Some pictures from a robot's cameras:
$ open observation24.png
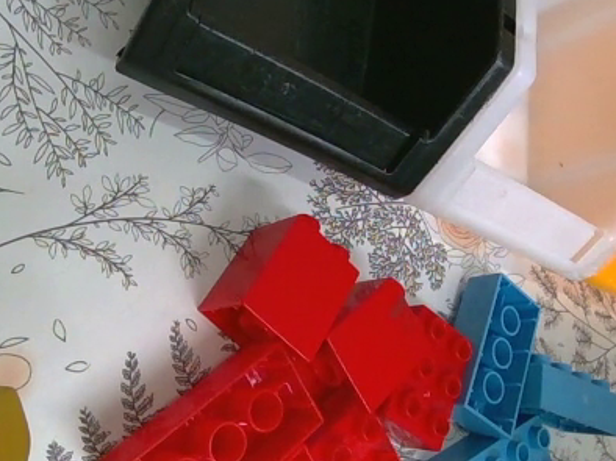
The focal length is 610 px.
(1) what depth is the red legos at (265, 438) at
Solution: 19.7 centimeters.
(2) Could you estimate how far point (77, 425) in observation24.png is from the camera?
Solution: 18.5 centimeters.
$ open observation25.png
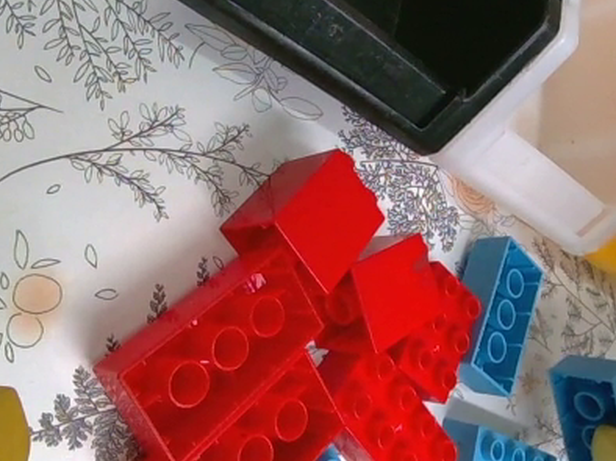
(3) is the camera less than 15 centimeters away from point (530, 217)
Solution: No.
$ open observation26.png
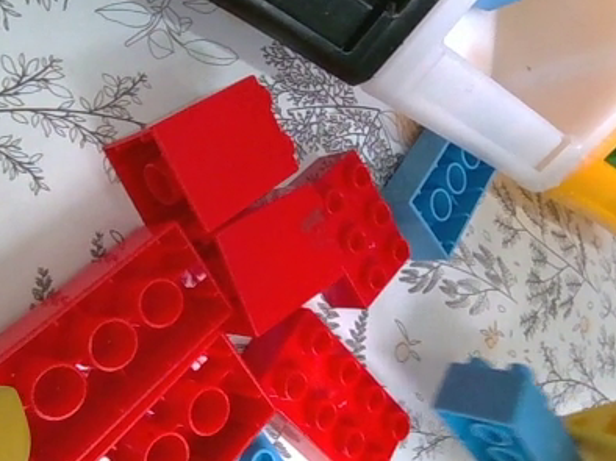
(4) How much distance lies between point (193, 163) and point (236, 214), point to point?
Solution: 2.0 centimeters.
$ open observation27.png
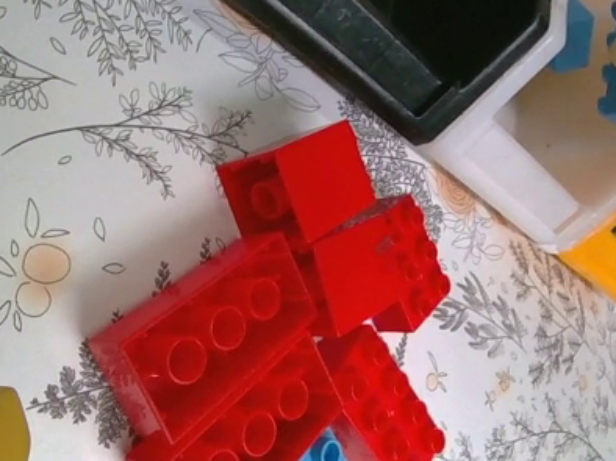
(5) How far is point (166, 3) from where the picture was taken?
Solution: 20.1 centimeters.
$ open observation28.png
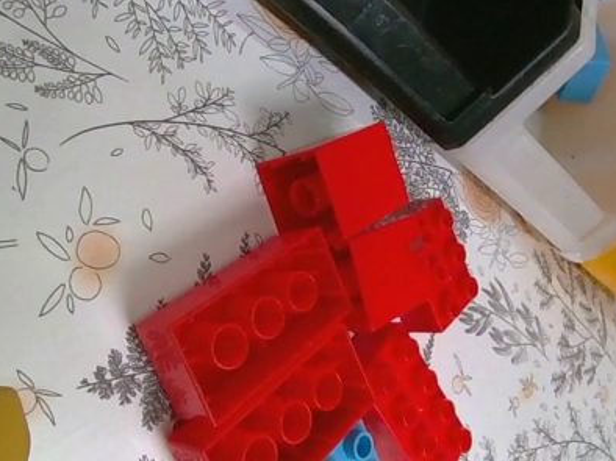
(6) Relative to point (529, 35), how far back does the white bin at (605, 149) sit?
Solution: 9.1 centimeters.
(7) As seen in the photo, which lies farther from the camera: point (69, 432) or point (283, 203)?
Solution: Point (283, 203).
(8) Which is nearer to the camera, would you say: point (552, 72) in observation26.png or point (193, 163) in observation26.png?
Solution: Point (193, 163) in observation26.png.
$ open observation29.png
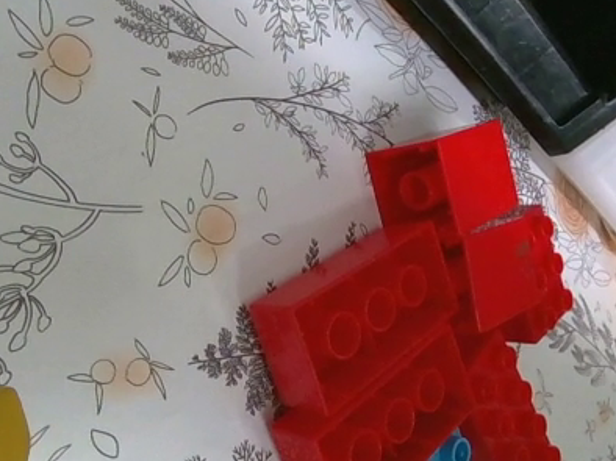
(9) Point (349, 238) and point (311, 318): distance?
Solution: 4.4 centimeters.
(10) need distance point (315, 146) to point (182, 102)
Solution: 4.9 centimeters.
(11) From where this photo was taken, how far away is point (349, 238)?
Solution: 20.3 centimeters.
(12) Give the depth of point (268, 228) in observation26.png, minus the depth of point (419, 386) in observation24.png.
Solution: -6.4 centimeters.
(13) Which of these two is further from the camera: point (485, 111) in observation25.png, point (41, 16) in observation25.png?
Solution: Point (485, 111) in observation25.png.
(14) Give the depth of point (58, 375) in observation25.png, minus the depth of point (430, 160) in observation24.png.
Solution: -5.7 centimeters.
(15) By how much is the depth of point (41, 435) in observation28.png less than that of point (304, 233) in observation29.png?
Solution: 3.0 centimeters.
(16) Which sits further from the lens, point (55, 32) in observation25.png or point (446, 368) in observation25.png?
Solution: Point (446, 368) in observation25.png.
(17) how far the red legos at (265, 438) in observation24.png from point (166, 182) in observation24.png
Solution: 9.2 centimeters.
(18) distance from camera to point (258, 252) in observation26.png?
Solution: 17.2 centimeters.
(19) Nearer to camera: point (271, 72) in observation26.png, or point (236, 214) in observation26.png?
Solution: Point (236, 214) in observation26.png.
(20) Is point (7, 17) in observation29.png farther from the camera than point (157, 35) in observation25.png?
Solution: No.
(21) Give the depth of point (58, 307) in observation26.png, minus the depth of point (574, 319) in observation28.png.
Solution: -22.6 centimeters.
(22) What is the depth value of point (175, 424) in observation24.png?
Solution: 18.0 centimeters.
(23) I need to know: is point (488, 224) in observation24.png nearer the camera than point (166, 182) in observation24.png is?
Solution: No.
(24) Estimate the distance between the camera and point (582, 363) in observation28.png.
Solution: 37.2 centimeters.
